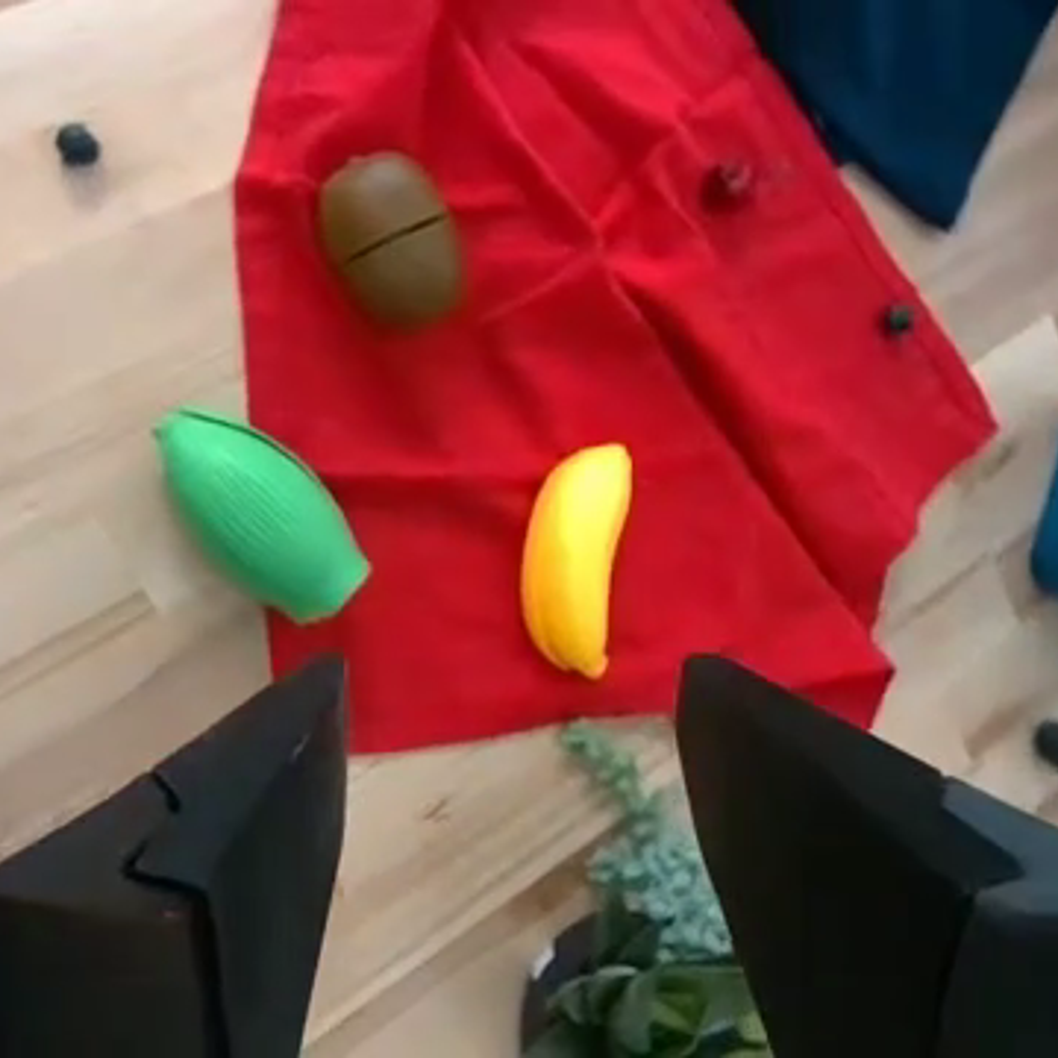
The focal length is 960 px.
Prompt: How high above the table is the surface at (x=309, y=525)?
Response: About 4.2 cm.

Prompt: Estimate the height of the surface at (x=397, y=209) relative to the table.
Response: About 4.7 cm.

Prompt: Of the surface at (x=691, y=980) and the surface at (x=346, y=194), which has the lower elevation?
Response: The surface at (x=346, y=194).

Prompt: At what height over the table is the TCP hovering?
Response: About 27.6 cm.

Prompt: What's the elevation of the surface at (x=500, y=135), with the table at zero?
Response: About 2.0 cm.

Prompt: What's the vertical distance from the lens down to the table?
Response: About 37.8 cm.

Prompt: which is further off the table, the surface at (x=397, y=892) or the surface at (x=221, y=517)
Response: The surface at (x=221, y=517).

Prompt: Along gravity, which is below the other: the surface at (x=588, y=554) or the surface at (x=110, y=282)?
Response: The surface at (x=110, y=282).

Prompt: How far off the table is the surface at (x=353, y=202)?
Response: About 4.0 cm.

